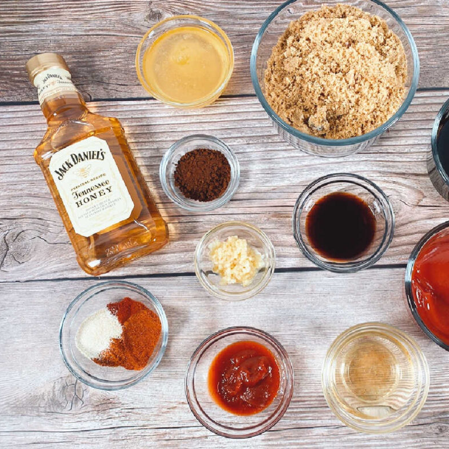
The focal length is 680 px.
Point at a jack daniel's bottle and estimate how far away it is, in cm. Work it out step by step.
Pixel: (93, 175)
Opposite edges: (40, 54), (129, 261)
Apparent span = √((129 - 40)² + (261 - 54)²) = 225 px
Physical span ≈ 18.5 cm
Distance from the camera = focal length · physical span / apparent span = 680 · 18.5 / 225 = 55.9 cm
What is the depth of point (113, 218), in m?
0.56
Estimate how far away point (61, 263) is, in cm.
60.3
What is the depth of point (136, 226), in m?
0.57
